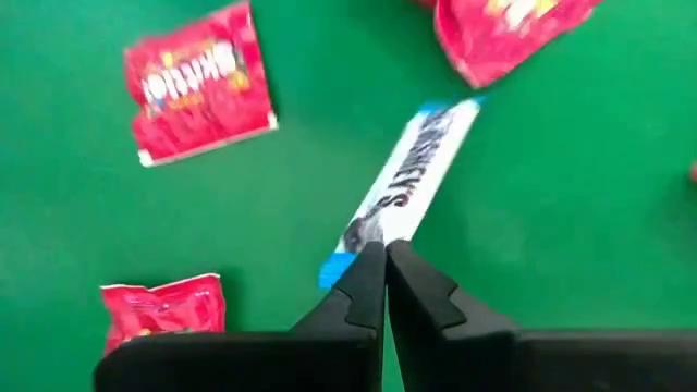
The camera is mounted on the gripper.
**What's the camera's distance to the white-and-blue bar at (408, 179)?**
Close to 12.5 cm.

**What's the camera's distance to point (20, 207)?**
Close to 22.0 cm.

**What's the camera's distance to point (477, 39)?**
Close to 15.4 cm.

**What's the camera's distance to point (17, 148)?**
Close to 22.3 cm.

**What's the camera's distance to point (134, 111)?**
Close to 20.4 cm.

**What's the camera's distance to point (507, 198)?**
Close to 15.8 cm.

